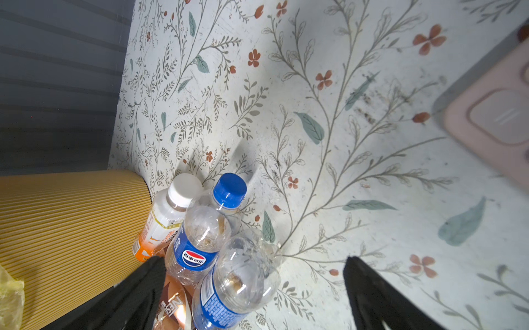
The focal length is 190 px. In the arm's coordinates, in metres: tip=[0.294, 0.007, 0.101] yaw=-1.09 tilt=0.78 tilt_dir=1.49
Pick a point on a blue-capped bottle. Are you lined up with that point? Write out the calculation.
Blue-capped bottle: pixel (212, 221)
Spot straight below the gripper: (319, 214)
Offset right in the image ≈ -0.090 m
Offset up in the image ≈ -0.014 m
Image right, in the arm's axes = (cos(yaw), sin(yaw)) = (cos(-1.09), sin(-1.09)) = (0.462, -0.887)
Image up, in the arm's axes = (-sin(yaw), cos(yaw)) = (0.887, 0.462)
Move = offset right × image right + offset up × image up = -0.090 × (0.462, -0.887) + (-0.014) × (0.887, 0.462) = (-0.054, 0.073) m
Target = tip + move = (0.294, 0.007) + (-0.054, 0.073) = (0.240, 0.080) m
Length of the move = √((-0.054)² + 0.073²) = 0.091 m
Lined up (within 0.02 m)? 0.091 ≥ 0.02, so no
